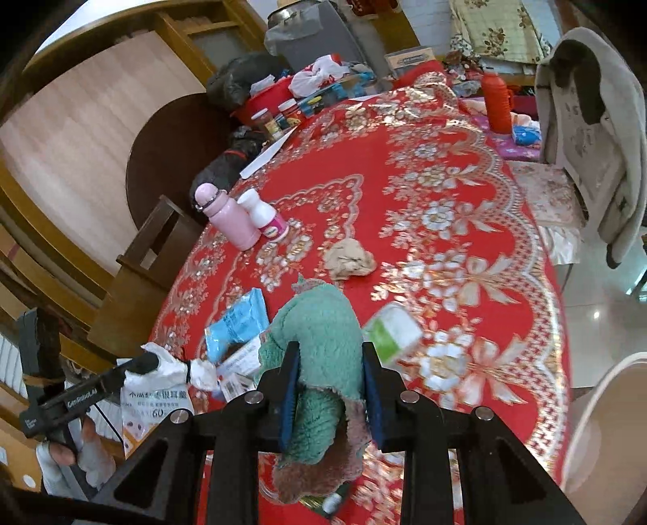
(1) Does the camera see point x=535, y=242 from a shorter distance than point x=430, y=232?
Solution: yes
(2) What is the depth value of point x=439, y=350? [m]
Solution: 0.222 m
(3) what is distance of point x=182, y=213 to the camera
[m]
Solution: 0.996 m
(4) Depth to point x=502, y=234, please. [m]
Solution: 0.248 m
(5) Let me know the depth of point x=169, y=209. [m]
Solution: 0.949 m
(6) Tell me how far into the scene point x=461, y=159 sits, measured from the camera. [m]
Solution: 0.354 m
